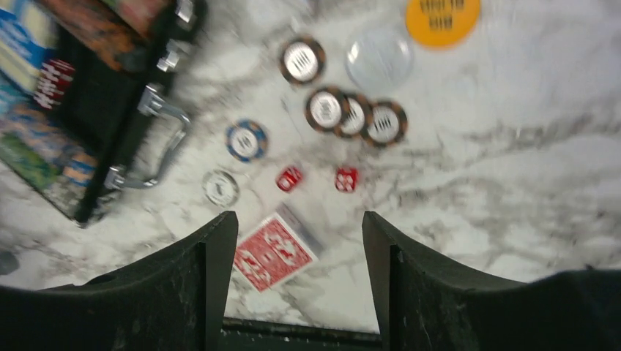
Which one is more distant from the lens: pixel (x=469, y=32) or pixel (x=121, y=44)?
pixel (x=121, y=44)
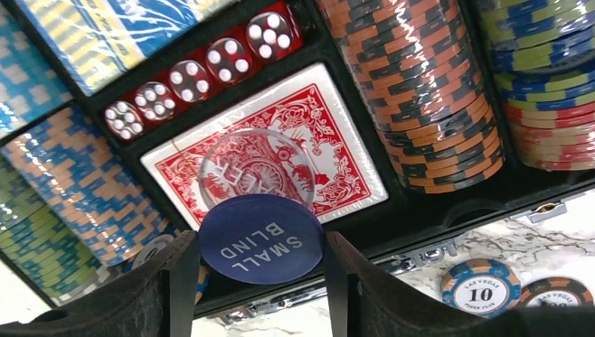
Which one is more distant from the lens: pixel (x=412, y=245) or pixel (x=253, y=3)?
pixel (x=412, y=245)
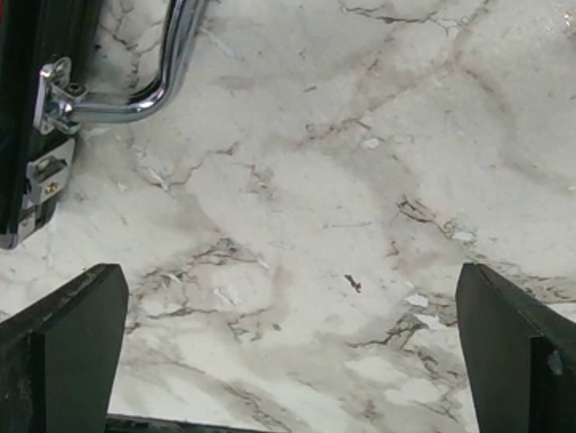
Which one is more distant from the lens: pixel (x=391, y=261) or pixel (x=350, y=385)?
pixel (x=350, y=385)
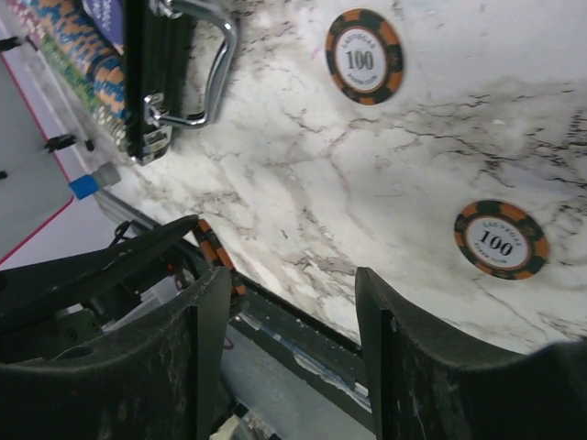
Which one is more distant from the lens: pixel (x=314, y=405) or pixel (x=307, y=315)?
pixel (x=314, y=405)
